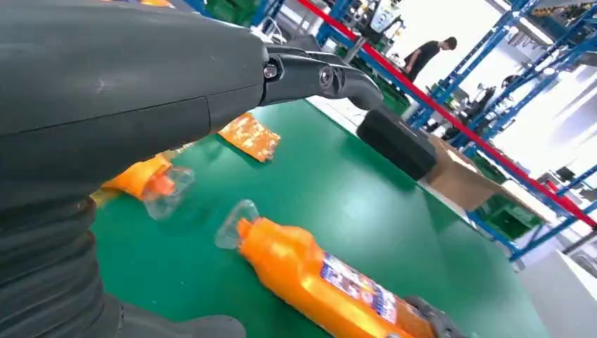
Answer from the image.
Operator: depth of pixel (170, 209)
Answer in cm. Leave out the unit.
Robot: 32.6
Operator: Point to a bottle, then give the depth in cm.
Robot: (317, 278), 29.7 cm
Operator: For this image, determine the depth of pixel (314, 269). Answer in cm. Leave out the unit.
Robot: 30.0
